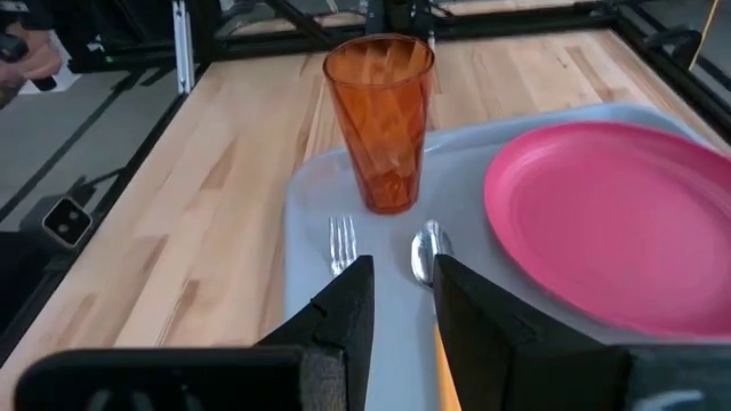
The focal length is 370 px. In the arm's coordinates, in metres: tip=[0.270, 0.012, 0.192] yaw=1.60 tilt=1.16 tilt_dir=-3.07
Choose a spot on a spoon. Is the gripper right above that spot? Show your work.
Spoon: pixel (430, 244)
Spot straight below the gripper: below the picture
Offset right in the picture ~ 0.027 m
Offset up in the picture ~ 0.168 m
Picture right, in the arm's axes = (cos(yaw), sin(yaw)) = (cos(1.60), sin(1.60)) = (-0.029, 1.000)
Picture up, in the arm's axes = (-sin(yaw), cos(yaw)) = (-1.000, -0.029)
Move = offset right * picture right + offset up * picture up = 0.027 * (-0.029, 1.000) + 0.168 * (-1.000, -0.029) = (-0.169, 0.022) m
New position = tip + move = (0.270, 0.012) + (-0.169, 0.022) = (0.101, 0.034) m
Distance to move = sqrt((-0.169)**2 + 0.022**2) = 0.170 m
Lined up (within 0.02 m)? 0.170 >= 0.02, so no
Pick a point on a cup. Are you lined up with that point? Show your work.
Cup: pixel (377, 67)
Spot straight below the gripper: below the picture
Offset right in the picture ~ -0.010 m
Offset up in the picture ~ 0.260 m
Picture right, in the arm's axes = (cos(yaw), sin(yaw)) = (cos(1.60), sin(1.60)) = (-0.029, 1.000)
Picture up, in the arm's axes = (-sin(yaw), cos(yaw)) = (-1.000, -0.029)
Move = offset right * picture right + offset up * picture up = -0.010 * (-0.029, 1.000) + 0.260 * (-1.000, -0.029) = (-0.260, -0.018) m
New position = tip + move = (0.270, 0.012) + (-0.260, -0.018) = (0.010, -0.006) m
Distance to move = sqrt((-0.260)**2 + (-0.018)**2) = 0.261 m
Lined up (within 0.02 m)? 0.261 >= 0.02, so no
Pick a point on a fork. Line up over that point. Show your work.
Fork: pixel (344, 247)
Spot straight below the gripper: below the picture
Offset right in the picture ~ -0.057 m
Offset up in the picture ~ 0.174 m
Picture right, in the arm's axes = (cos(yaw), sin(yaw)) = (cos(1.60), sin(1.60)) = (-0.029, 1.000)
Picture up, in the arm's axes = (-sin(yaw), cos(yaw)) = (-1.000, -0.029)
Move = offset right * picture right + offset up * picture up = -0.057 * (-0.029, 1.000) + 0.174 * (-1.000, -0.029) = (-0.172, -0.062) m
New position = tip + move = (0.270, 0.012) + (-0.172, -0.062) = (0.098, -0.050) m
Distance to move = sqrt((-0.172)**2 + (-0.062)**2) = 0.183 m
Lined up before the move (within 0.02 m)? 0.183 >= 0.02, so no
